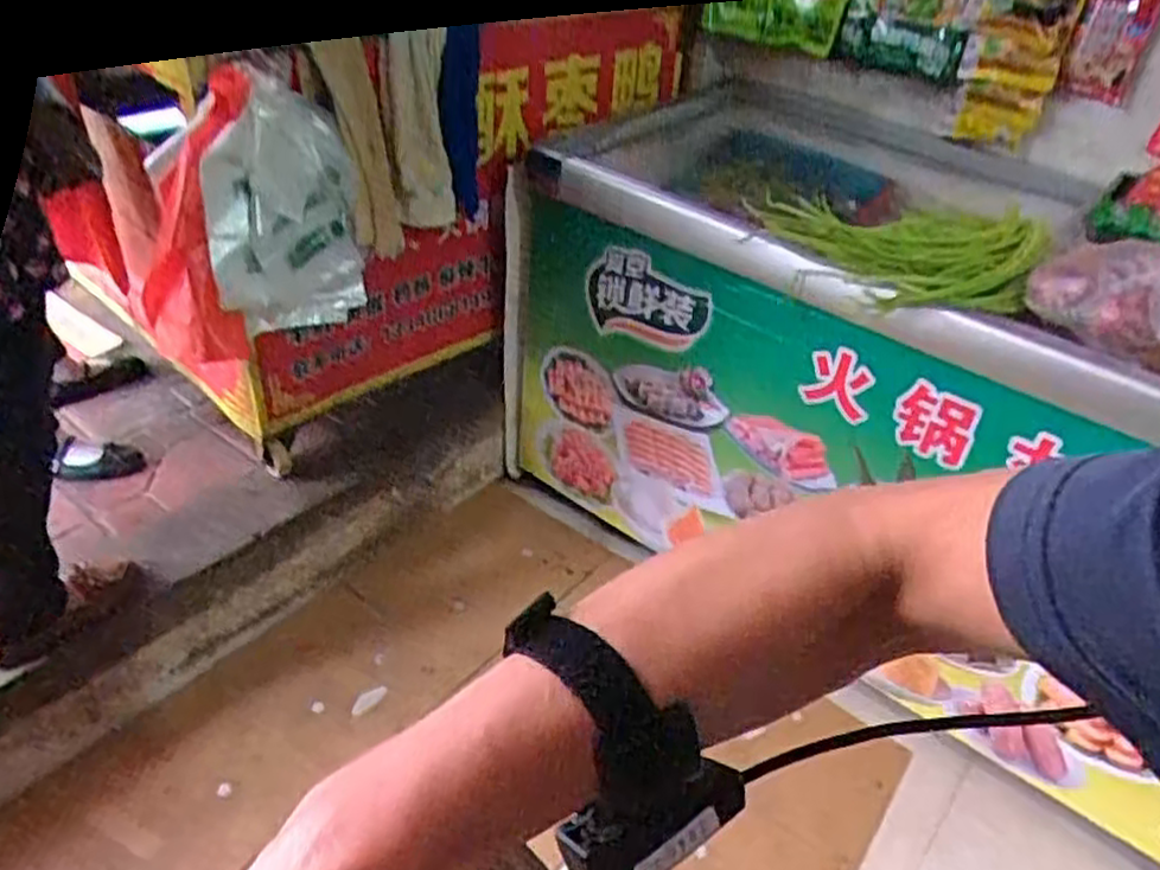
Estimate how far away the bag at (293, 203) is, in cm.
136.4
